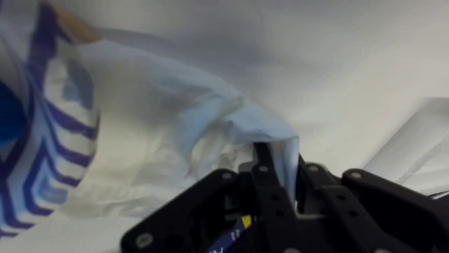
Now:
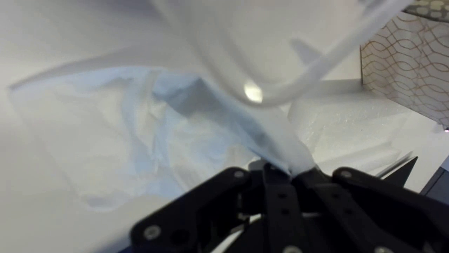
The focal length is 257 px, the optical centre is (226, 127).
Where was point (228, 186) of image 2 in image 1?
on the gripper
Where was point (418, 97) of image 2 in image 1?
out of view
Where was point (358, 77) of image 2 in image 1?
out of view
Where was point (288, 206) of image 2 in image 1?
on the gripper
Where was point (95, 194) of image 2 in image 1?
hidden
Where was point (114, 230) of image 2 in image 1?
hidden
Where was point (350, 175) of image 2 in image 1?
on the gripper
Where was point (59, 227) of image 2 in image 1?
hidden
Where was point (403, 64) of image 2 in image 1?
out of view
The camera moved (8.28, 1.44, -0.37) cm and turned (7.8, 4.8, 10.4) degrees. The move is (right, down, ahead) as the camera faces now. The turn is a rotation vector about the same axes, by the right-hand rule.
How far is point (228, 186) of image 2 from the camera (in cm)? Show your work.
In image 1: it moves with the camera, so can't triangulate
Depth by eye ≈ 11.1 cm
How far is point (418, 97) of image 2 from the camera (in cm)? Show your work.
In image 1: out of view, so can't triangulate
Depth by eye ≈ 22.9 cm
